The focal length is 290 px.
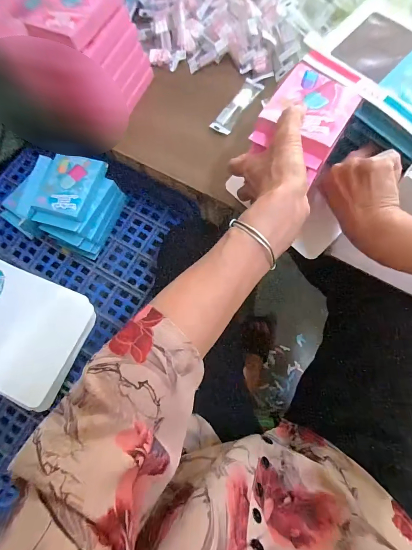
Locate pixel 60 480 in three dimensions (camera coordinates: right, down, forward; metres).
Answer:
(-0.082, 0.116, 0.166)

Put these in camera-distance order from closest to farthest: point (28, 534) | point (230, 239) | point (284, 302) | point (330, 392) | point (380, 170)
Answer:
point (28, 534) → point (230, 239) → point (380, 170) → point (330, 392) → point (284, 302)

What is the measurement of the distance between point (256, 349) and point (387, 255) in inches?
20.28

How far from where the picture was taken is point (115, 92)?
421mm

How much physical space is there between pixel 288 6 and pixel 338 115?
10.72 inches

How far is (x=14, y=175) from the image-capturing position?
597mm

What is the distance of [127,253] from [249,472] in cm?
38.5

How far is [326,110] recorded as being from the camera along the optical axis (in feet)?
1.009

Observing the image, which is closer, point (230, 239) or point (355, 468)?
point (230, 239)

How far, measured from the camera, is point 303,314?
0.795 m

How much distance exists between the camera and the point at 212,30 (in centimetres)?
47.3

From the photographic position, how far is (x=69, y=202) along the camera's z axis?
447 mm

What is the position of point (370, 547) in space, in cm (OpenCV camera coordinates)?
(13.1, 21.7, 23.4)

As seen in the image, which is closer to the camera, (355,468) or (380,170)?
(380,170)

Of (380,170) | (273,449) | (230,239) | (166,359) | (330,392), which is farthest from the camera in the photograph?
(330,392)

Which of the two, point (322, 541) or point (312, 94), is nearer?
point (322, 541)

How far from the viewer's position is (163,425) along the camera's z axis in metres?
0.237

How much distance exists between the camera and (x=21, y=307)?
479 millimetres

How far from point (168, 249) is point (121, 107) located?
235 millimetres

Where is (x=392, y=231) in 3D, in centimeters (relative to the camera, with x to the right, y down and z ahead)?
(17.6, -4.1, 27.7)

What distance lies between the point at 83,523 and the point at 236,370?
58.8 cm

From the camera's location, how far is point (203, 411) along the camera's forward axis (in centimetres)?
66.5

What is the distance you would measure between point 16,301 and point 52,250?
115 millimetres
